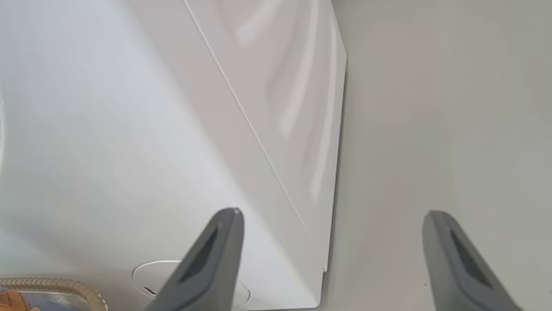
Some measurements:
<question>how far away is the point at x=47, y=208 from the camera in this shot</question>
<answer>around 13.3 inches</answer>
<question>is the point at x=295, y=108 more distant from the lens than the point at x=19, y=217</question>
<answer>yes</answer>
<question>camera to the point at x=8, y=161 distance pls</question>
<answer>around 11.8 inches</answer>
<question>How far back from the lens is the point at x=308, y=230?</question>
<answer>around 15.6 inches</answer>
<question>depth of the point at x=409, y=284</question>
<answer>around 16.0 inches</answer>
<question>How far into the scene is the point at x=255, y=282, counting from the camera?</question>
<answer>around 15.1 inches</answer>
